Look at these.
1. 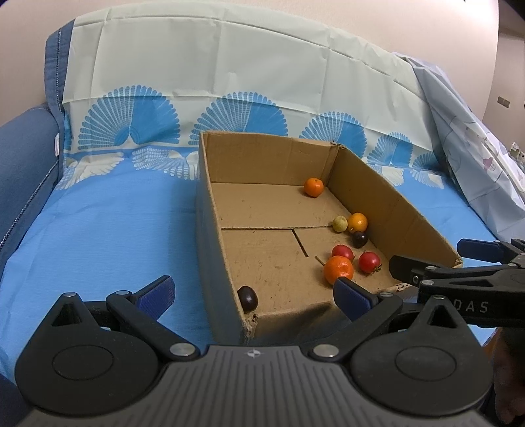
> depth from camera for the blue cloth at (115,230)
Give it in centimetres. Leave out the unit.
35.6
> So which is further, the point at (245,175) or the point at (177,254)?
point at (245,175)
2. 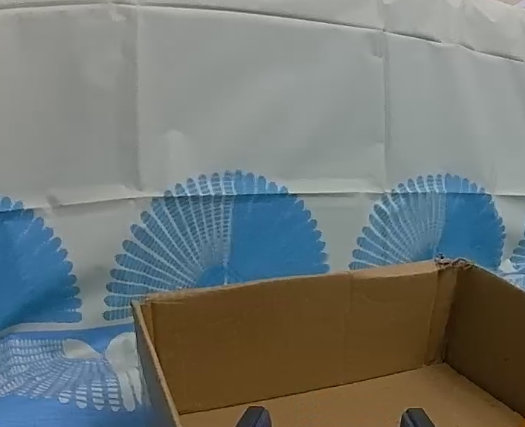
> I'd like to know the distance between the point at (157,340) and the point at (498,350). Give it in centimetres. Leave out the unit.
27.5
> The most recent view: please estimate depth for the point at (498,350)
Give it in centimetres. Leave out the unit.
42.2
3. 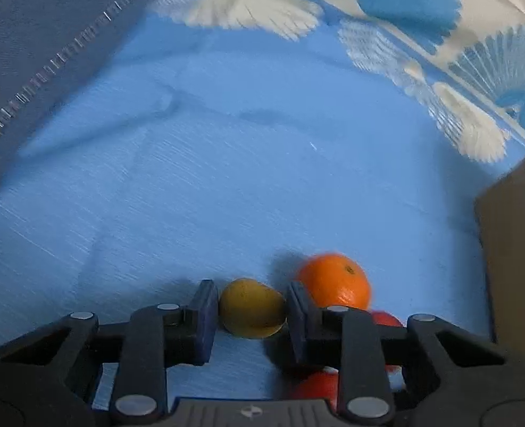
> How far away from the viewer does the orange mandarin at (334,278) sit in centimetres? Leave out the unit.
18.3
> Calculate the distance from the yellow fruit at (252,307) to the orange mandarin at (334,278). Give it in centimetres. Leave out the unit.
5.2
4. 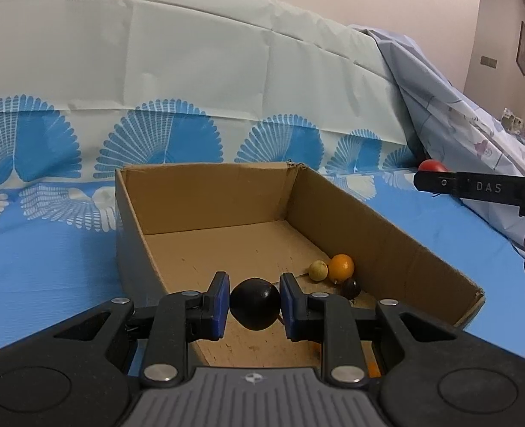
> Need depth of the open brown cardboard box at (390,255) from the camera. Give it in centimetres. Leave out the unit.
37.6
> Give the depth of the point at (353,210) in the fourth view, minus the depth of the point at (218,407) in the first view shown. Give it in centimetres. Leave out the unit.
38.4
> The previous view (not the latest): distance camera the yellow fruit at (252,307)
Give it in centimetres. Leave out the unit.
14.8
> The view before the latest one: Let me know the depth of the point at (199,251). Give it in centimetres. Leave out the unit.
19.5
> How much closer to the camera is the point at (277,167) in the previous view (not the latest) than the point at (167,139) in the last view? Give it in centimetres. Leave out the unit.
34.7
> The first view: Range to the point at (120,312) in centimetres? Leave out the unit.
7.5
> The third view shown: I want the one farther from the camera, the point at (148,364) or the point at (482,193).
point at (482,193)
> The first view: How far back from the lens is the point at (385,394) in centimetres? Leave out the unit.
3.9
